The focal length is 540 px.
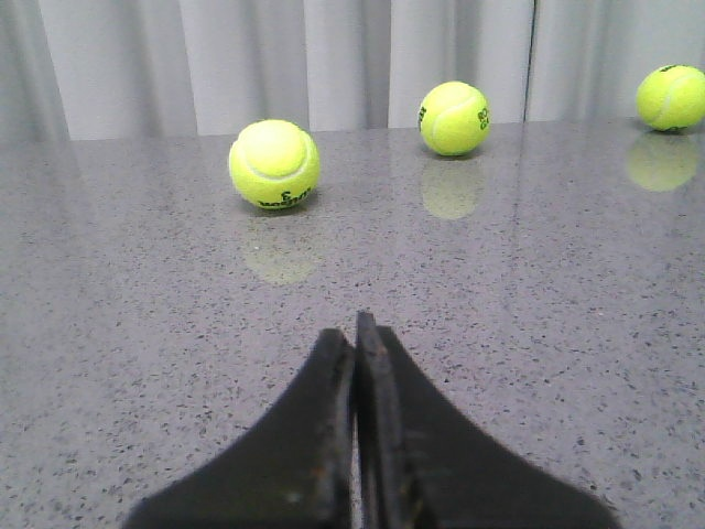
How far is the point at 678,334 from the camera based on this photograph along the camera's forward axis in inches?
9.97

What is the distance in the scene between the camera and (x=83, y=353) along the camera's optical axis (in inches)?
10.78

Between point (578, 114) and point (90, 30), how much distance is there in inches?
22.92

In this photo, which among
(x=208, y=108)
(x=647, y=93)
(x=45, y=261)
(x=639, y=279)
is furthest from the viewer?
(x=208, y=108)

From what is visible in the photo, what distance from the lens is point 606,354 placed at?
24.4 centimetres

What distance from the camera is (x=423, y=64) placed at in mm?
629

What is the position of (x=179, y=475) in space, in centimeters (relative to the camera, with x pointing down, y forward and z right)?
(8.5, 19.7, -6.3)

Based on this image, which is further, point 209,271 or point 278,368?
point 209,271

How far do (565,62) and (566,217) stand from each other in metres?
0.32

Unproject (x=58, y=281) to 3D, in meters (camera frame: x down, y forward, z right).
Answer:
(0.027, 0.349, -0.189)

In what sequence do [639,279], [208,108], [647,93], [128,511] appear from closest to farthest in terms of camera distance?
[128,511]
[639,279]
[647,93]
[208,108]

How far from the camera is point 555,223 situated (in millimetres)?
378

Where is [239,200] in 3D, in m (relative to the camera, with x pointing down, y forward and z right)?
(-0.035, 0.467, -0.098)

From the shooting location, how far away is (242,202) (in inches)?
18.13

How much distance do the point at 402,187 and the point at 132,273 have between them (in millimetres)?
229

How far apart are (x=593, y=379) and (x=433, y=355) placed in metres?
0.07

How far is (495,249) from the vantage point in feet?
1.14

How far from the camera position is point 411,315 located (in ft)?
0.93

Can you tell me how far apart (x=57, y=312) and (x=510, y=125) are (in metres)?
0.52

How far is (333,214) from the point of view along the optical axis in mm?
422

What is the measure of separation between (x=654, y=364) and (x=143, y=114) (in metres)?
0.63

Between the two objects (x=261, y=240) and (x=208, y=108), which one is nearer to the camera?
(x=261, y=240)

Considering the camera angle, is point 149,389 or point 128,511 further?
point 149,389
